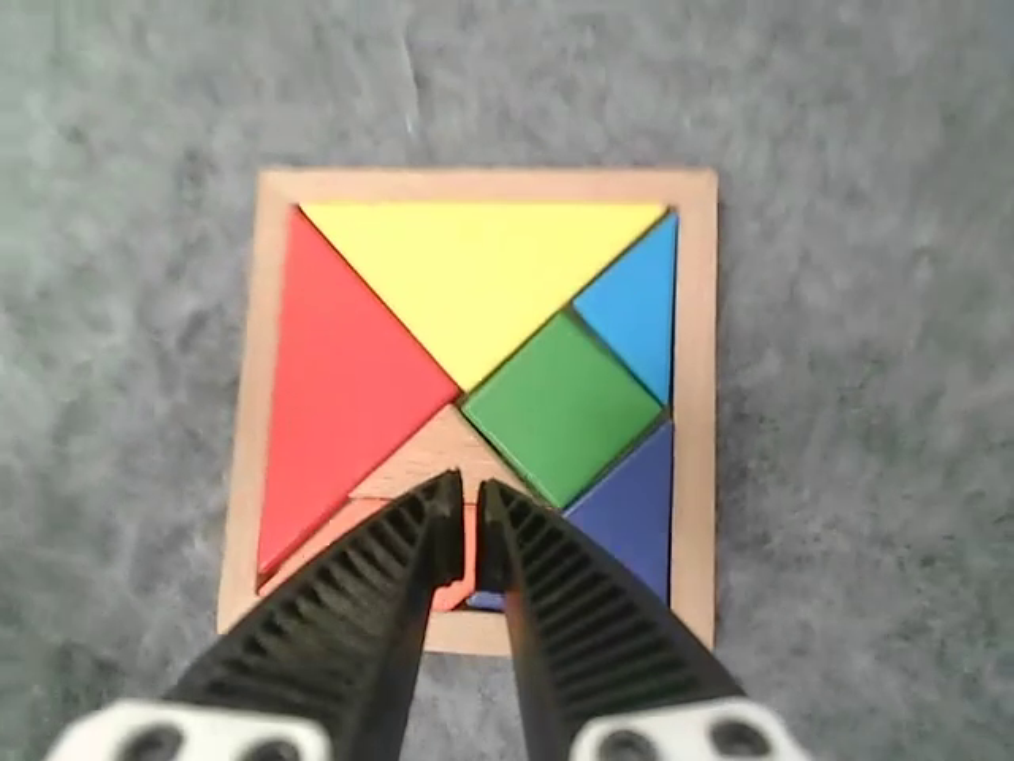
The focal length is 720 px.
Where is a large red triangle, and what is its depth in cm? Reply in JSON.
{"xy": [343, 398], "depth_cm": 19.3}
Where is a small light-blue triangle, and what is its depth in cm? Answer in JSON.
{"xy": [634, 309], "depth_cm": 18.4}
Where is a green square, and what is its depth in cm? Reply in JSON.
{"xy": [560, 408], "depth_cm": 18.2}
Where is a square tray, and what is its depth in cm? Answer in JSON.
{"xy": [477, 184], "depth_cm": 19.4}
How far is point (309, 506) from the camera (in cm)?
19.2
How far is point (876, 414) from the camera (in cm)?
17.4
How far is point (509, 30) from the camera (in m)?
0.200
